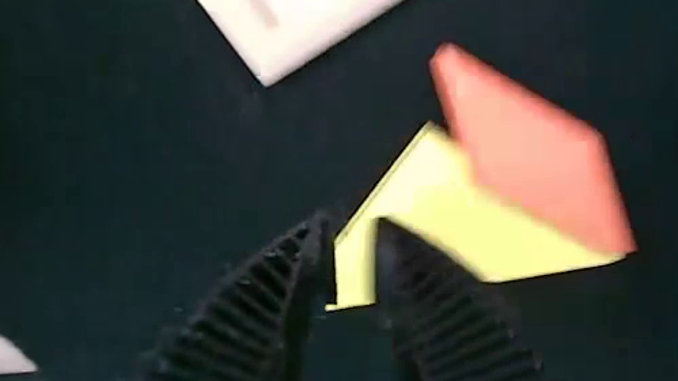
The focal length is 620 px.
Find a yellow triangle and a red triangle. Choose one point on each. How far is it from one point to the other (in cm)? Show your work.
Yellow triangle: pixel (428, 193), depth ≈ 17.3 cm
Red triangle: pixel (541, 157), depth ≈ 17.2 cm
Offset across the image ≈ 3.3 cm
Depth offset = 17.3 - 17.2 = 0.1 cm
Distance = √(offset across the image² + depth offset²) = √(3.3² + 0.1²) = 3.3 cm
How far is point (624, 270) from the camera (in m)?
0.190
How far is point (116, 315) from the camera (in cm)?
18.1
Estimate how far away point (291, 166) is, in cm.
16.9
